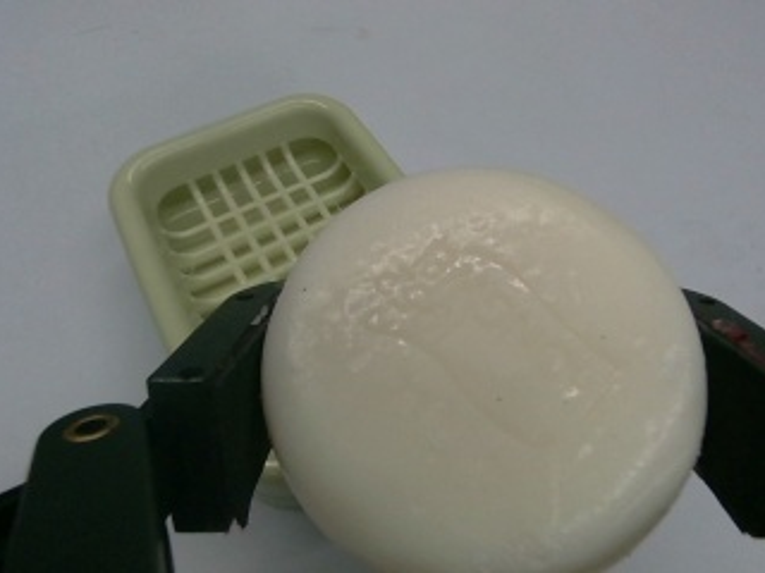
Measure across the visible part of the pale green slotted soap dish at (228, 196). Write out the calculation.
Actual size ≈ 8.4 cm
Opposite edges: (134, 264), (357, 121)
Size in the image = √((357 − 134)² + (264 − 121)²) = 265 px
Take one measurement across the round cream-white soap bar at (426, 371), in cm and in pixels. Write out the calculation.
Actual size ≈ 5.9 cm
Opposite edges: (264, 371), (701, 371)
Size in the image = 701 − 264 = 437 px
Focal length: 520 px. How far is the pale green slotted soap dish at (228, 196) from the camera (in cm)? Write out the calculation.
Distance = focal length × actual size / size in the image = 520 × 8.4 / 265 = 16.5 cm
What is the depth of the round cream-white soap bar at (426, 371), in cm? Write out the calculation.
Distance = focal length × actual size / size in the image = 520 × 5.9 / 437 = 7.0 cm
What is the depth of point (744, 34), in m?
0.267
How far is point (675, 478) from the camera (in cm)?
6.4
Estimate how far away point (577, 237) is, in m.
0.075
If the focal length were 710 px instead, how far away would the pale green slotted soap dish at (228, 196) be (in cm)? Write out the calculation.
Distance = focal length × actual size / size in the image = 710 × 8.4 / 265 = 22.5 cm
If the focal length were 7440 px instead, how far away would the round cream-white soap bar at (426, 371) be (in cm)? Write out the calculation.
Distance = focal length × actual size / size in the image = 7440 × 5.9 / 437 = 100.4 cm
